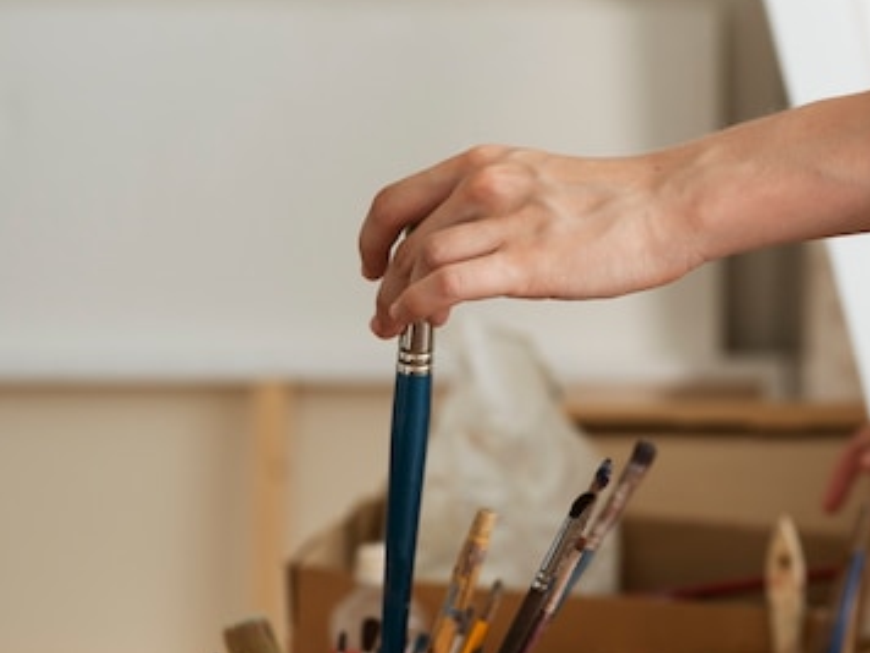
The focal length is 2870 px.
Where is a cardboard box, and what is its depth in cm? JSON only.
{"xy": [592, 617], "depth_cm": 155.8}
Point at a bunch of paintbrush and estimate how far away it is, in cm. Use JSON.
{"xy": [531, 622], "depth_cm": 122.9}
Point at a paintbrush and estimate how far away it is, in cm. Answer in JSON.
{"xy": [404, 487], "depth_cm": 117.8}
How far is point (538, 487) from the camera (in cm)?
178.3
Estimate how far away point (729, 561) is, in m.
1.76
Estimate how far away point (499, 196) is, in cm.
111.0
